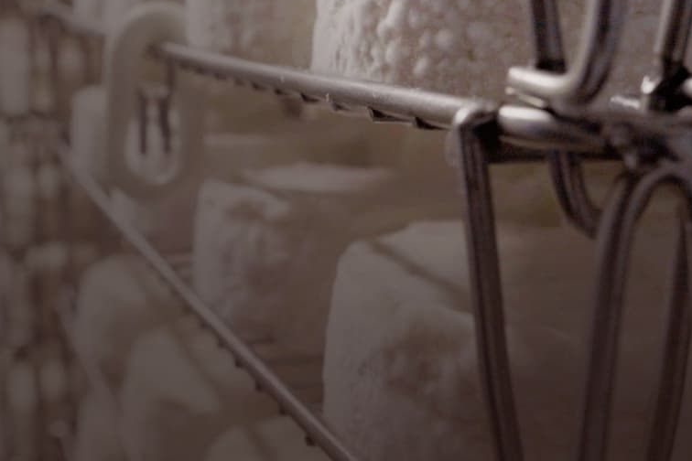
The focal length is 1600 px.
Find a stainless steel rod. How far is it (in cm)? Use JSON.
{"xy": [328, 86], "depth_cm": 84.3}
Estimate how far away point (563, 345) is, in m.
0.846
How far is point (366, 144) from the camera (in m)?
1.463
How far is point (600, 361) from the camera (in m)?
0.654
